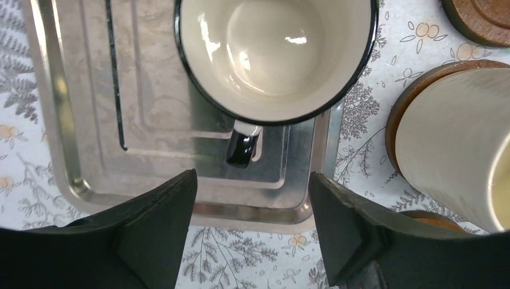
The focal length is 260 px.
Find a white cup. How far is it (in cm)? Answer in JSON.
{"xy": [452, 141], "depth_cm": 14.4}
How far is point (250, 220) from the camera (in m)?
0.247
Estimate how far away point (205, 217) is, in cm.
25.1
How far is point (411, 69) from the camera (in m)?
0.200
